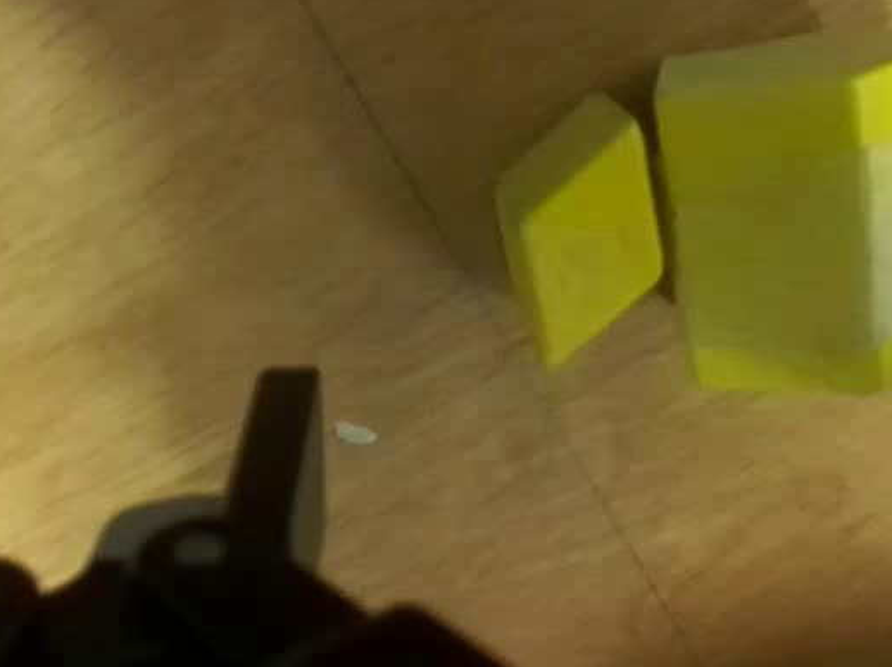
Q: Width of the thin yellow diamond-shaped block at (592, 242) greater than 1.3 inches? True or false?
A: false
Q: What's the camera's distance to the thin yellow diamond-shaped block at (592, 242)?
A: 6.7 inches
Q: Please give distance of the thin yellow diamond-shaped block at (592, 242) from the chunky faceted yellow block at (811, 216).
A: 1.1 inches
